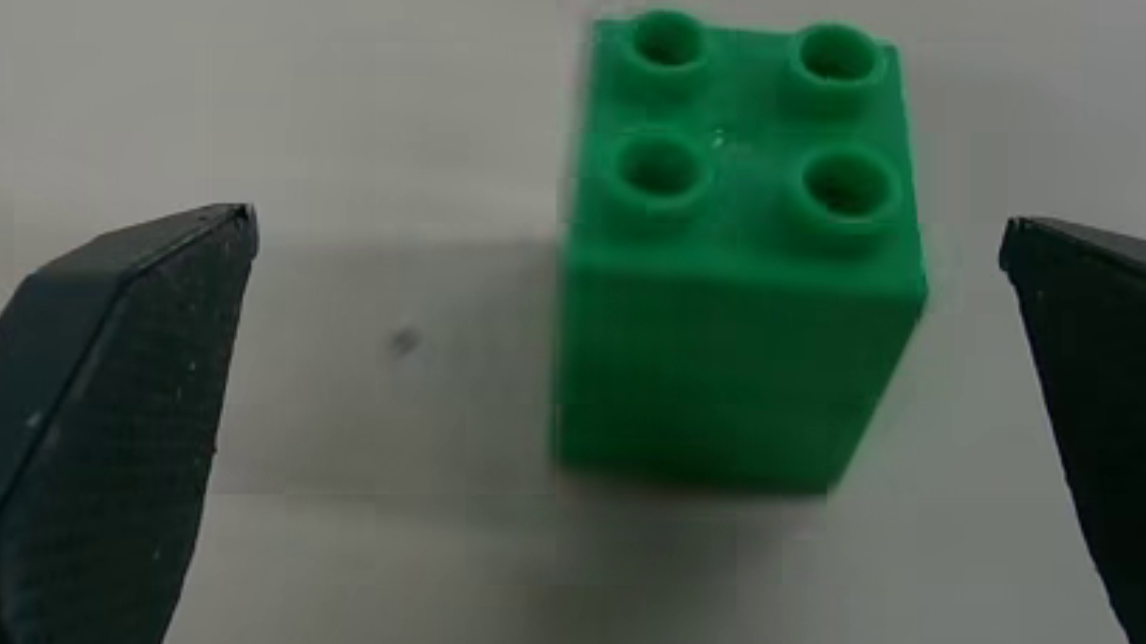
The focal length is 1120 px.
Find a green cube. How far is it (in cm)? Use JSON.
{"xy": [740, 247], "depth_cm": 9.9}
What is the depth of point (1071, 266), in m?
0.092
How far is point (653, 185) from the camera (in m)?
0.105
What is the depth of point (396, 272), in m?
0.138
